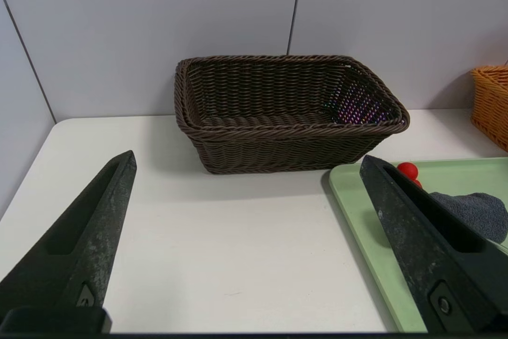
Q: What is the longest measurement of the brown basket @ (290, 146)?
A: 29.4 cm
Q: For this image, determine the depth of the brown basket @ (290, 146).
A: 38.7 cm
